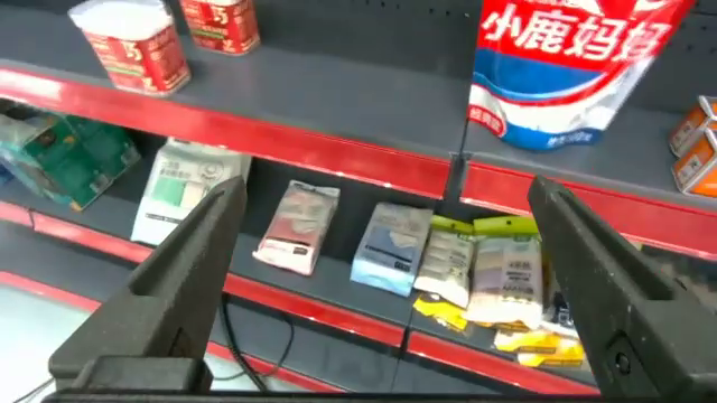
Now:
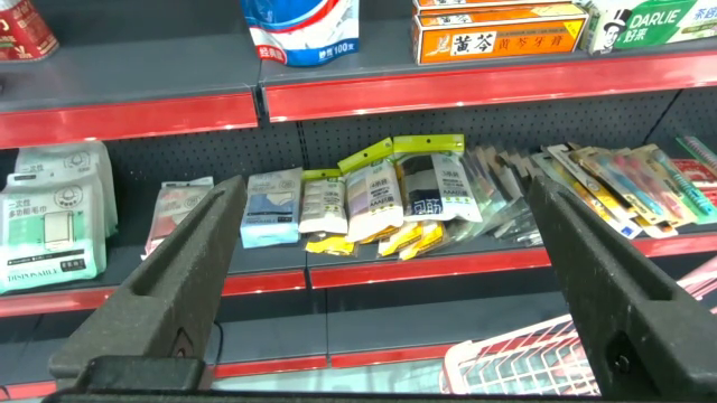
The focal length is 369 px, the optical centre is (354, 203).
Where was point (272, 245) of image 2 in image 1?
[379, 289]
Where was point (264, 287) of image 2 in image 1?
[359, 329]
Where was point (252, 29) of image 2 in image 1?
[474, 87]
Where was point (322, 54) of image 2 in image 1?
[552, 140]
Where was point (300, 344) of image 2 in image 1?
[364, 382]
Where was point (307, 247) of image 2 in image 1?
[415, 305]
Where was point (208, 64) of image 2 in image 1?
[405, 108]
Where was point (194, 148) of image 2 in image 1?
hidden
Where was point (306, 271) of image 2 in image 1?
[407, 331]
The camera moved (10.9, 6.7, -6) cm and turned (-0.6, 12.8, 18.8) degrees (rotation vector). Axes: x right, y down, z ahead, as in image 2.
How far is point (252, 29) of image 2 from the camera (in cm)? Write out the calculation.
Same point in image 1: (474, 87)
Lens distortion: small
Corrected for the turn = (474, 87) rotated by (0.6, -12.8, -18.8) degrees = (347, 68)
Parallax in x = 347 - 252 = 95 px
Pixels from centre = 347 - 354 = -7 px
Depth = (focal length * move right - pixels from centre * move ahead) / parallax = (369 * 10.9 - (-7) * (-6)) / 95 = (4022.1 - 42) / 95 = 3980.1 / 95 = 41.9 cm
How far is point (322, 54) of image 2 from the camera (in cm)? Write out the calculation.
Same point in image 1: (552, 140)
Lens distortion: small
Corrected for the turn = (552, 140) rotated by (0.6, -12.8, -18.8) degrees = (429, 98)
Parallax in x = 429 - 322 = 107 px
Pixels from centre = 429 - 354 = 75 px
Depth = (focal length * move right - pixels from centre * move ahead) / parallax = (369 * 10.9 - 75 * (-6)) / 107 = (4022.1 - (-450)) / 107 = 4472.1 / 107 = 41.8 cm
